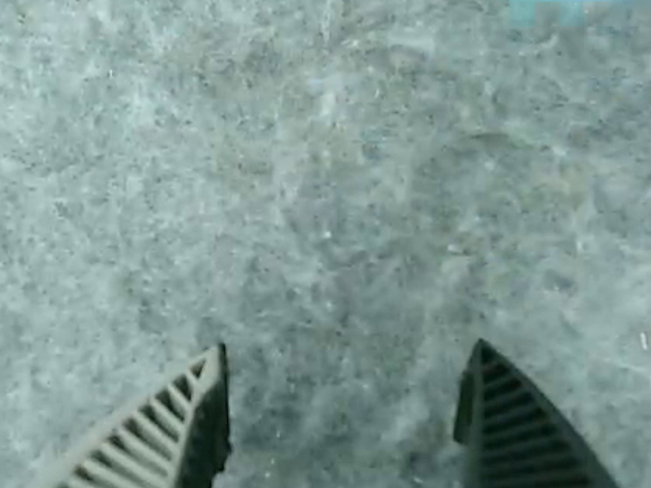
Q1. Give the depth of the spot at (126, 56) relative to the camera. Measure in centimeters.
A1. ~18.2 cm.

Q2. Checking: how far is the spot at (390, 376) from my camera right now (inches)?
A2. ~6.2 in.

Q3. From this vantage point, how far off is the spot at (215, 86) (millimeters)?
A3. ~179 mm.

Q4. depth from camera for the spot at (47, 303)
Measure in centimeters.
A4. ~16.5 cm.

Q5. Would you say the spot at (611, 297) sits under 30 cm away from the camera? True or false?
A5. True.

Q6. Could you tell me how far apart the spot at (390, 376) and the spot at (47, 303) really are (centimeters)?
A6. ~8.3 cm.

